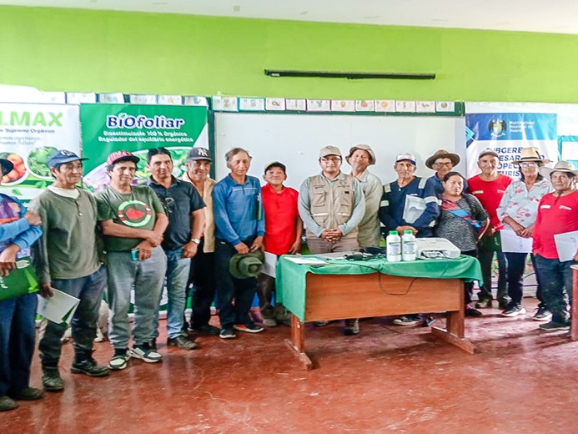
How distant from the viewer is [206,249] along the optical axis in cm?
465

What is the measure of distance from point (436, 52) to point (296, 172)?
77.7 inches

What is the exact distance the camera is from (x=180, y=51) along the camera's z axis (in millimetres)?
5411

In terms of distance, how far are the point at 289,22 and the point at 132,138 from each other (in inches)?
74.6

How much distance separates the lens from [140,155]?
5.29m

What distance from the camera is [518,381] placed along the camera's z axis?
3.50 m

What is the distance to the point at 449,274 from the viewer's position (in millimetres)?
4062

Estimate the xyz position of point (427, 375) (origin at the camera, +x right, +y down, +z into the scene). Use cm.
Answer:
(91, 104, 365)

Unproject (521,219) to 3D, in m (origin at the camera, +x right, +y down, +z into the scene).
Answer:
(2.10, 0.02, 4.98)

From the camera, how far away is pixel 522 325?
4.80 metres

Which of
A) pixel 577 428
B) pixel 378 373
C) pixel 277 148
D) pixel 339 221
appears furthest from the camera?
pixel 277 148

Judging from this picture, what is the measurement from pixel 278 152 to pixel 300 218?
38.4 inches

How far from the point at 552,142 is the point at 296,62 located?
9.46ft

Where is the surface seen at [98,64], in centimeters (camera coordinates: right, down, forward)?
(-175, -140, 531)

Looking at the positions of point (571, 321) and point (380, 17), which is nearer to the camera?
point (571, 321)

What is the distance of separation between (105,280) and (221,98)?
2363 millimetres

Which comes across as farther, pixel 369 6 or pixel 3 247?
pixel 369 6

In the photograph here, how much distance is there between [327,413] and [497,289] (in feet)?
10.2

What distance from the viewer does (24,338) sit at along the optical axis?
132 inches

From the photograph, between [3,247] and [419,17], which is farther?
[419,17]

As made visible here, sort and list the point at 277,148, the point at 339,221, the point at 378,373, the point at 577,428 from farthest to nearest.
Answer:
the point at 277,148 > the point at 339,221 > the point at 378,373 > the point at 577,428

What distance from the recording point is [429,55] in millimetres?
5840

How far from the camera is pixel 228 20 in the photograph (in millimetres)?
5466
